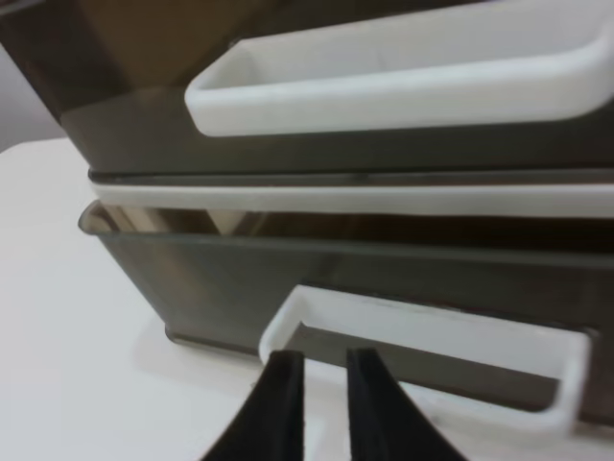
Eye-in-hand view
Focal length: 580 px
**Identify the one closer to the camera: the surface at (430, 308) or the surface at (78, 387). Format: JSON**
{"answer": "surface at (430, 308)"}

**What is the direct line distance between the surface at (171, 245) and the surface at (380, 385)? (in millimetres) Format: JSON**
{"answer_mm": 160}

**Can you tell me whether the surface at (380, 385) or the surface at (126, 387) is closer to the camera? Format: JSON**
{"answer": "surface at (380, 385)"}

**Identify whichever of the surface at (171, 245) and the surface at (180, 308) lies farther from the camera. Format: JSON**
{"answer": "surface at (180, 308)"}

